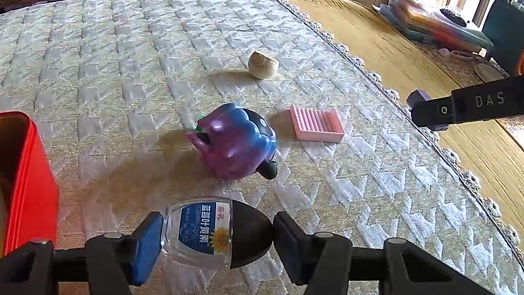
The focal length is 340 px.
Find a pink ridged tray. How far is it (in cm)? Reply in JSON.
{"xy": [318, 123], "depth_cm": 28.4}
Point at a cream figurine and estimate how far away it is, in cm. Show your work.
Location: (262, 64)
Edges: (247, 62), (278, 69)
Span in pixels = √((278 − 247)² + (69 − 62)²) = 32 px
Real span ≈ 3.1 cm
Depth = focal length × real span / span in pixels = 340 × 3.1 / 32 = 32.9 cm
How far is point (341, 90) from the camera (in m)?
0.339
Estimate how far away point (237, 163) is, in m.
0.208
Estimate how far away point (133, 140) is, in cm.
25.6
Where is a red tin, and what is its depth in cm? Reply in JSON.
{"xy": [30, 163], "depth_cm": 15.7}
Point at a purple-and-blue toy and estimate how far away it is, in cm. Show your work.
Location: (235, 145)
Edges: (190, 141), (276, 141)
Span in pixels = 276 − 190 = 86 px
Real span ≈ 5.7 cm
Depth = focal length × real span / span in pixels = 340 × 5.7 / 86 = 22.5 cm
